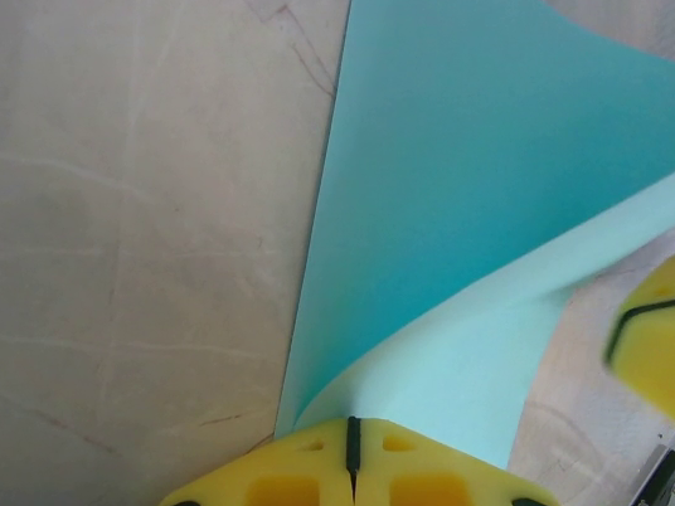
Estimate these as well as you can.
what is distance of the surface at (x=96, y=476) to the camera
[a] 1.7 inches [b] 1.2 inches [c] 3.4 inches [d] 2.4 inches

d

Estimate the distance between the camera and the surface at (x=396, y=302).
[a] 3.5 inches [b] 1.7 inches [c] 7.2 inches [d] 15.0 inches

a

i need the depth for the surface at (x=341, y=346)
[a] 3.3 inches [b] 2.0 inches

a

